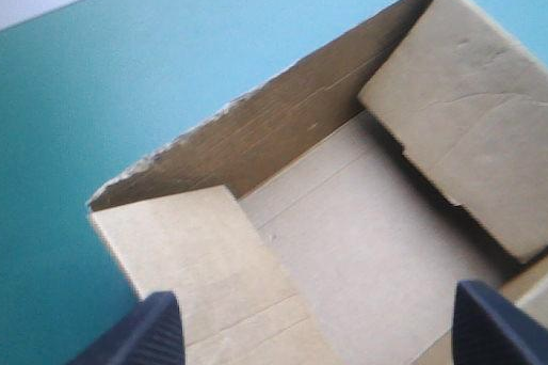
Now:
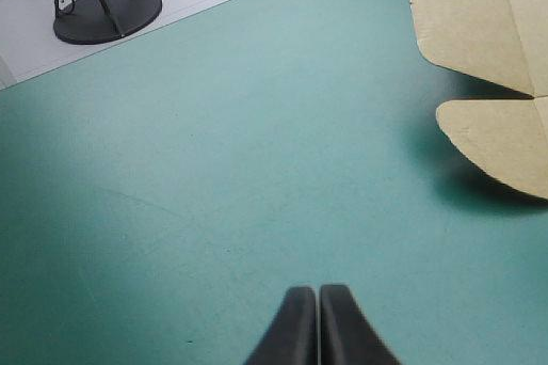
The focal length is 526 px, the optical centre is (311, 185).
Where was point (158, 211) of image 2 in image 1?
hidden
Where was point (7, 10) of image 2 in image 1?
out of view
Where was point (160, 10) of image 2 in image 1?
out of view
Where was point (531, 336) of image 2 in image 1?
out of view
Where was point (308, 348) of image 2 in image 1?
on the gripper
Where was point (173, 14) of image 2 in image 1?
out of view
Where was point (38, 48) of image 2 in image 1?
out of view
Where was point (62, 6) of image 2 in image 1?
out of view
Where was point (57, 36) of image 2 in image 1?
out of view
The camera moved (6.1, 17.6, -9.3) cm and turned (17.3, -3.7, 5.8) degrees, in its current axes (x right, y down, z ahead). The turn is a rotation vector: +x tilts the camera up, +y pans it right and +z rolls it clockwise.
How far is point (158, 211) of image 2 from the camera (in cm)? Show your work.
In image 1: hidden, so can't triangulate
Estimated depth ≈ 45.2 cm
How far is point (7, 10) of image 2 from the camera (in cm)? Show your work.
In image 1: out of view, so can't triangulate
Estimated depth ≈ 289.4 cm
